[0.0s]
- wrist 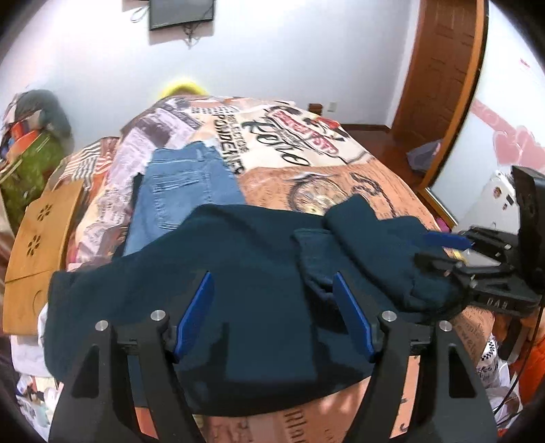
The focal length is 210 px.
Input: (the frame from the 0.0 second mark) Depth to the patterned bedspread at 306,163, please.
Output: Around 44.3 cm
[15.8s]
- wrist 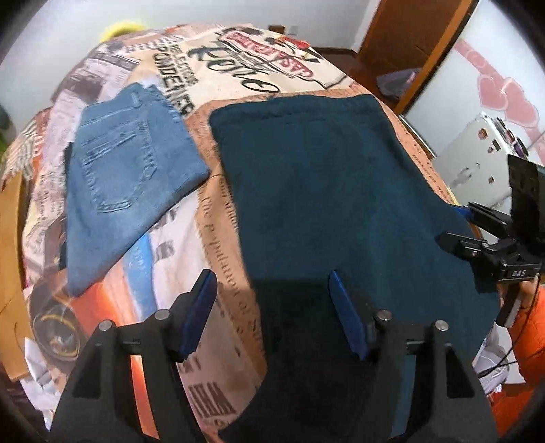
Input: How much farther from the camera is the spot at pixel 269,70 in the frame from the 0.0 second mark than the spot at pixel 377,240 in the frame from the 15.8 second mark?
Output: 109.5 cm
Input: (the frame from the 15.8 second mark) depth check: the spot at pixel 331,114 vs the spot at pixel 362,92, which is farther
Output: The spot at pixel 362,92
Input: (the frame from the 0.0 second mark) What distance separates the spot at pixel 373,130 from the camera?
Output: Around 197.7 cm
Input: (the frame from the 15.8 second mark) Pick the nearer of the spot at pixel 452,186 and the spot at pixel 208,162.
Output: The spot at pixel 208,162
